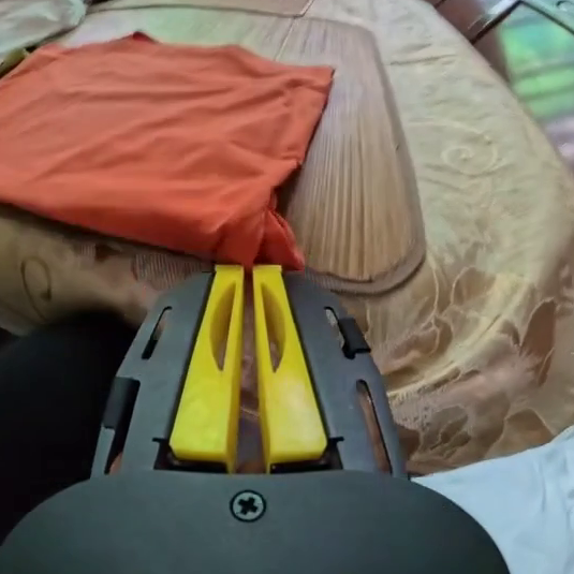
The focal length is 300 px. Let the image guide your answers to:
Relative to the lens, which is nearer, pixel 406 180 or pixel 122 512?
pixel 122 512

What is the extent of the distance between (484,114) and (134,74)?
50.4 centimetres

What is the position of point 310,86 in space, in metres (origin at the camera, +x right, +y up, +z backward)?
(0.040, 0.280, -0.370)

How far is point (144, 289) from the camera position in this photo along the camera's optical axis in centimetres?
21.7

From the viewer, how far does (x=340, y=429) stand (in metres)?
0.066

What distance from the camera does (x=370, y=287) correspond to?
235 millimetres

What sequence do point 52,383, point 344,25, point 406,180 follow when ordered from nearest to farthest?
1. point 52,383
2. point 406,180
3. point 344,25

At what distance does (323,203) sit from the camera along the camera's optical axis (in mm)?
272

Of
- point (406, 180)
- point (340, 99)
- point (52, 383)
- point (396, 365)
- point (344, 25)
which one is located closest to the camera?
point (52, 383)

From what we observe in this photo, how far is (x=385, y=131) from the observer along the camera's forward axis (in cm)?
35.0

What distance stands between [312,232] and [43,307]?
26.2cm

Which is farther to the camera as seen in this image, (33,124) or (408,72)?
(408,72)

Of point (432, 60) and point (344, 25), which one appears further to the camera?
point (344, 25)

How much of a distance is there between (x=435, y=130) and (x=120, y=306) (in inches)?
16.74

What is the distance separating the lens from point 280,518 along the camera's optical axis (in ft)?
0.145

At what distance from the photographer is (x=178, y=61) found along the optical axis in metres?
0.371

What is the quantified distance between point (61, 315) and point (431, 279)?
332mm

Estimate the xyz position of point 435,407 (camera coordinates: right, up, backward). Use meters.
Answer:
(0.120, -0.095, -0.217)

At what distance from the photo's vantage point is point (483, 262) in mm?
251

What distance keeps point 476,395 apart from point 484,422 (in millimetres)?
40

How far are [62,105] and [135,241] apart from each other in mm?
286

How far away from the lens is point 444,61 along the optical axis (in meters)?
0.431

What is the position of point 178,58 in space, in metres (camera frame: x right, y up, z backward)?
(-0.162, 0.365, -0.377)
